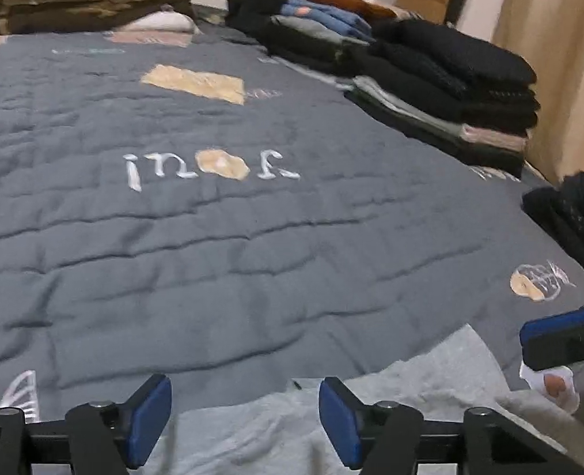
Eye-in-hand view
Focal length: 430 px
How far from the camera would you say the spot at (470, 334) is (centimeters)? Estimated at 27.6 cm.
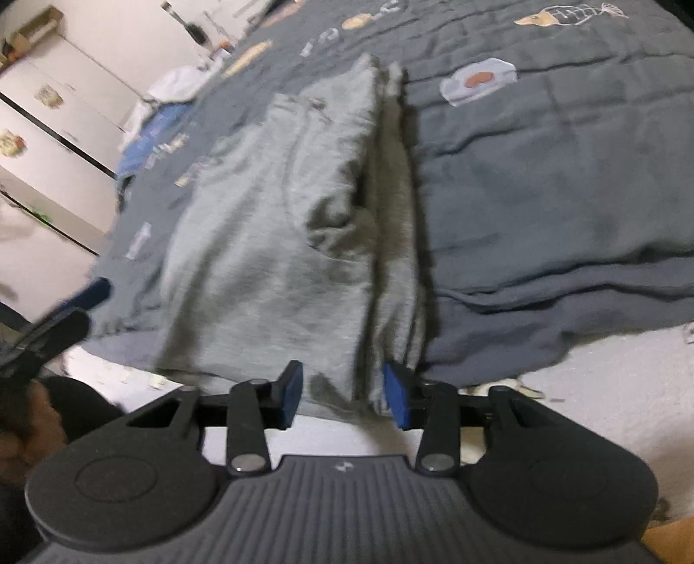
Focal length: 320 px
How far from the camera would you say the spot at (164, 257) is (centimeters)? Estimated at 38.6 cm.
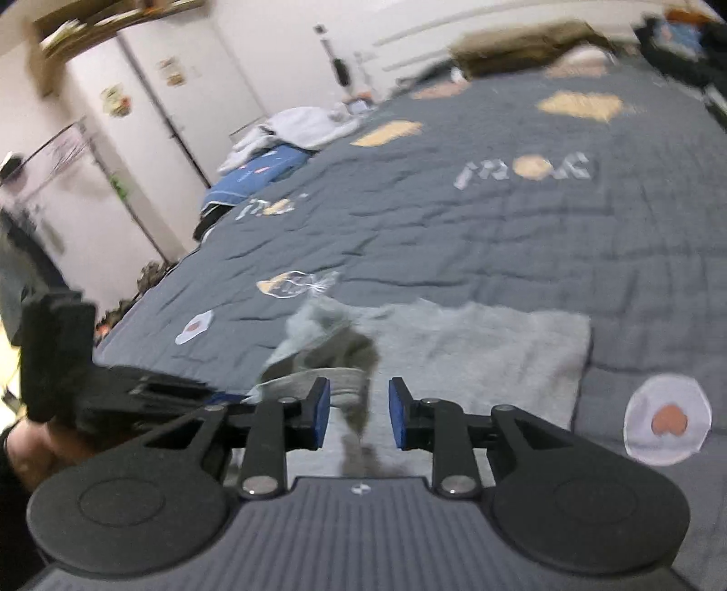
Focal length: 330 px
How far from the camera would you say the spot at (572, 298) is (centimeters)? Estimated at 24.3 cm.
